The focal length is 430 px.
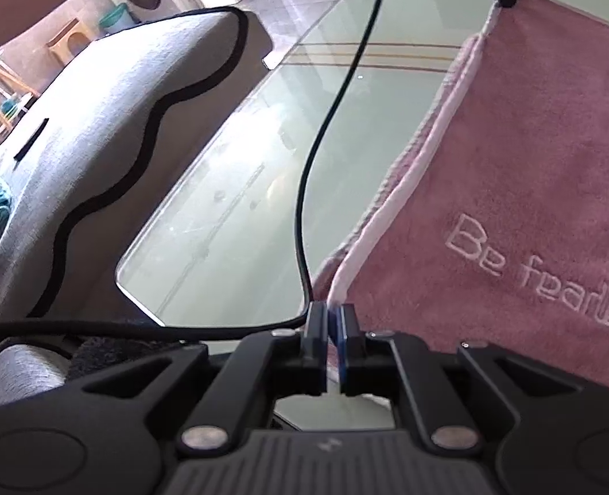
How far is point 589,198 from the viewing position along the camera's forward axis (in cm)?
21.0

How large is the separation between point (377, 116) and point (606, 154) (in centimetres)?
19.3

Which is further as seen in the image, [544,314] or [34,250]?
[34,250]

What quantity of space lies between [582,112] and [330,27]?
1.136ft

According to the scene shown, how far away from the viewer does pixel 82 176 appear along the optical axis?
0.72 metres

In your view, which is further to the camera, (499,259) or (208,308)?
(208,308)

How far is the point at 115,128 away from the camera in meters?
0.76

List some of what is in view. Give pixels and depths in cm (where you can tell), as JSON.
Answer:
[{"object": "black cable", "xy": [319, 135]}, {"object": "towel", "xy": [586, 157], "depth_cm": 22.0}, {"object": "grey sofa", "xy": [97, 134], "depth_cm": 76.7}]

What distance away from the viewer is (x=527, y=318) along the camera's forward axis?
199 mm

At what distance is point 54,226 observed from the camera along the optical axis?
696mm

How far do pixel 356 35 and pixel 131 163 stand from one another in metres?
0.53

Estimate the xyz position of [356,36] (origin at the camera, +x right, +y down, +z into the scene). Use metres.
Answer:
(0.057, -0.238, 0.440)

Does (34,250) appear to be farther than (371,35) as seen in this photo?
Yes

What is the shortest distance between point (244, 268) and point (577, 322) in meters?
0.24

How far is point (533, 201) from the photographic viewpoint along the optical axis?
0.732ft

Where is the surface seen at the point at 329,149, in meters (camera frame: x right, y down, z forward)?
(0.020, -0.083, 0.355)

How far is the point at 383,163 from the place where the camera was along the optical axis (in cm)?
31.7

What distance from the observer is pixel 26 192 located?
0.78 meters
